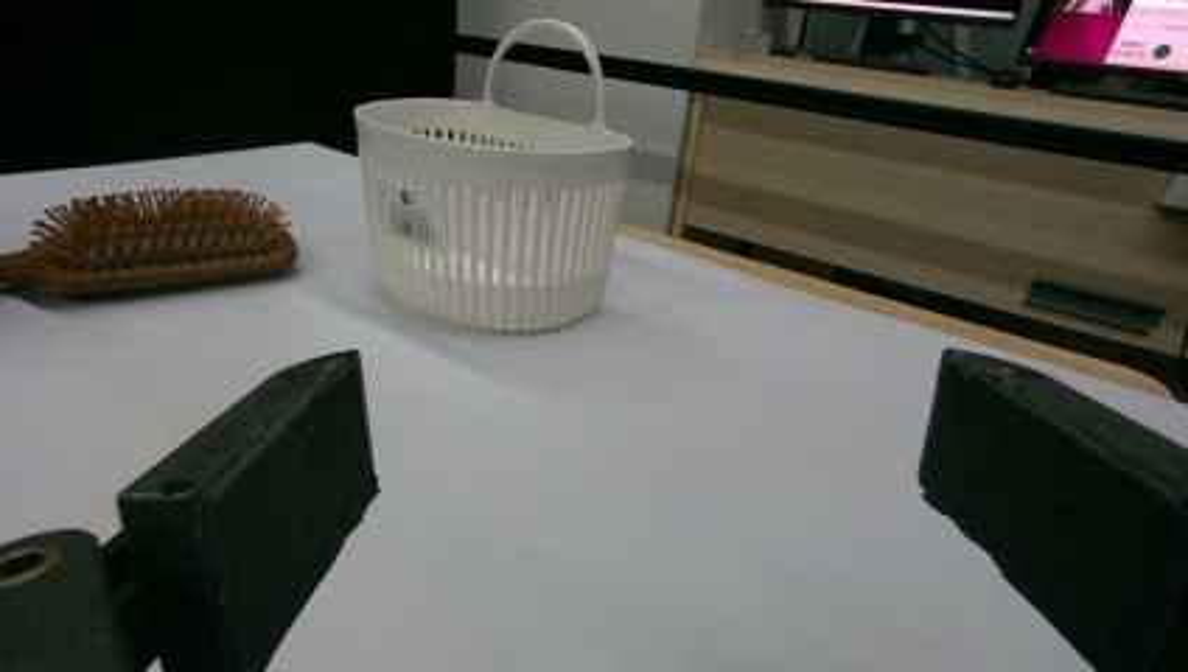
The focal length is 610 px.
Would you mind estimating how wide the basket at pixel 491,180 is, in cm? Looks like 14.0 centimeters.
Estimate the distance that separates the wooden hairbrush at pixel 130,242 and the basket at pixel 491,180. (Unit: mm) About 212 millimeters apart.
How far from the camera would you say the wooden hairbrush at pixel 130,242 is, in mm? Around 332 millimeters.
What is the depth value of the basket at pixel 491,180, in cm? The camera is 29.1 centimeters from the basket at pixel 491,180.
